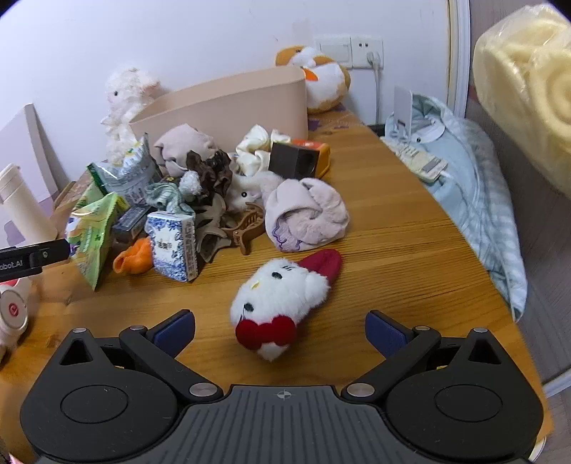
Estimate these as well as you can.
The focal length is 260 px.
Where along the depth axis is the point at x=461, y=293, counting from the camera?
20.0 cm
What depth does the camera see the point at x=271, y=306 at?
17.1 cm
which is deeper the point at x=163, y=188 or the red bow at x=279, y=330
the point at x=163, y=188
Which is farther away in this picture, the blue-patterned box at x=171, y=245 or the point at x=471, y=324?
the blue-patterned box at x=171, y=245
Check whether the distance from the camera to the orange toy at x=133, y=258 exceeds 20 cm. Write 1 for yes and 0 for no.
1
